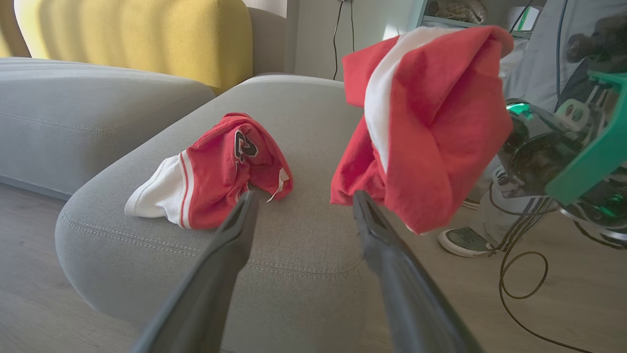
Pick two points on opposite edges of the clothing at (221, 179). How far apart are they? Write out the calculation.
Real size ≈ 18.7 cm
Endpoints: (168, 219), (274, 141)
Apparent size = sqrt((274 - 168)^2 + (219 - 141)^2) = 132 px
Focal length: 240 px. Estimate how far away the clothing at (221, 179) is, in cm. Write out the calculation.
Depth = focal length * real size / apparent size = 240 * 18.7 / 132 = 34.0 cm
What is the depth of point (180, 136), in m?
0.549
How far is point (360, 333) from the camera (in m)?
0.389
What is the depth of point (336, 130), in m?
0.669
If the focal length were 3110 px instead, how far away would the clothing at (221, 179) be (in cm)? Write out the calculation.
Depth = focal length * real size / apparent size = 3110 * 18.7 / 132 = 440.6 cm
